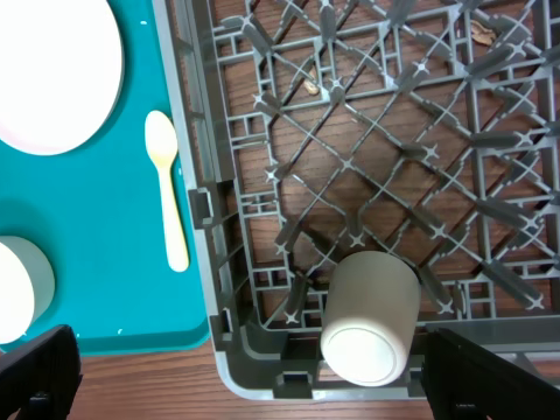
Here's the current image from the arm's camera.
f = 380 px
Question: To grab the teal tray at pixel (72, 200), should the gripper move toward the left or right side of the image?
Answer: left

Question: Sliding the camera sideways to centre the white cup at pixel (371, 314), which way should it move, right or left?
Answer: right

